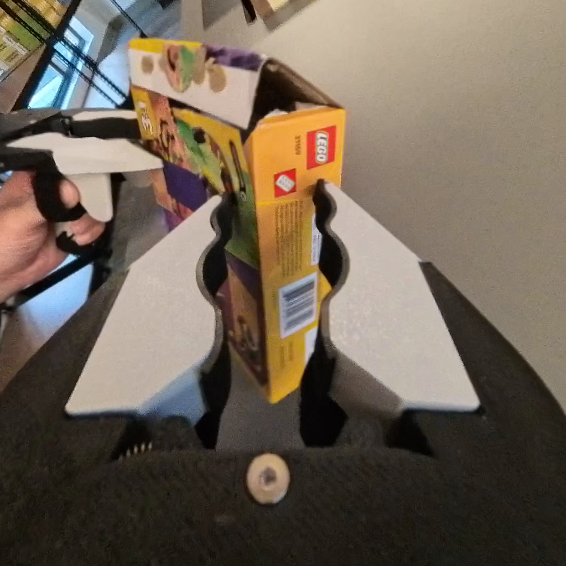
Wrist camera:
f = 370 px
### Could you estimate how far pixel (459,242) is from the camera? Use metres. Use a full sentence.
The range from the camera to pixel (459,242) is 0.223 m.

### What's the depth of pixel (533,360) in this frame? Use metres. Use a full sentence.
In this image, the depth of pixel (533,360) is roughly 0.187 m.

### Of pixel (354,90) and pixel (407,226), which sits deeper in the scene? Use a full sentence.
When pixel (354,90) and pixel (407,226) are compared by camera distance, the farther is pixel (354,90).

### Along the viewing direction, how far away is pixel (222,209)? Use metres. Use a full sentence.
Looking through the camera, pixel (222,209) is about 0.119 m away.

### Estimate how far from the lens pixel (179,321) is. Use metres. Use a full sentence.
Pixel (179,321) lies at roughly 0.081 m from the camera.

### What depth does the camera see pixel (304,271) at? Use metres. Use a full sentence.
The depth of pixel (304,271) is 0.164 m.

